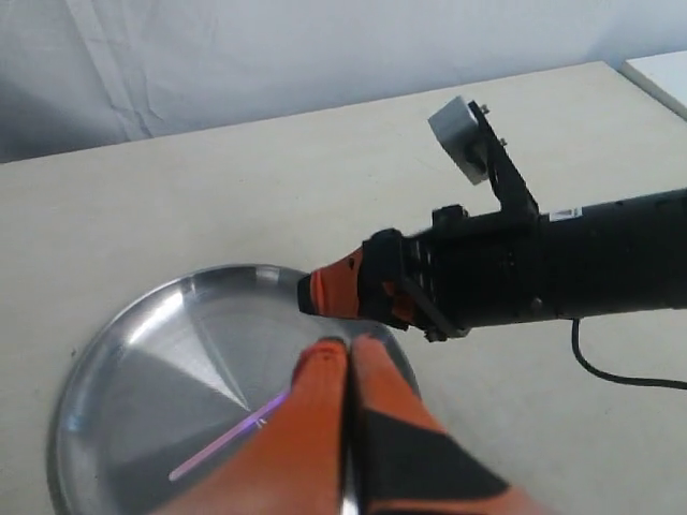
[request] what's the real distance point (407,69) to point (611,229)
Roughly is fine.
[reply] 0.60 m.
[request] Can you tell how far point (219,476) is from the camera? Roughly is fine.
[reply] 0.07 m.
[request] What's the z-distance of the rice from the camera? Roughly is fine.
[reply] This photo doesn't show any rice.
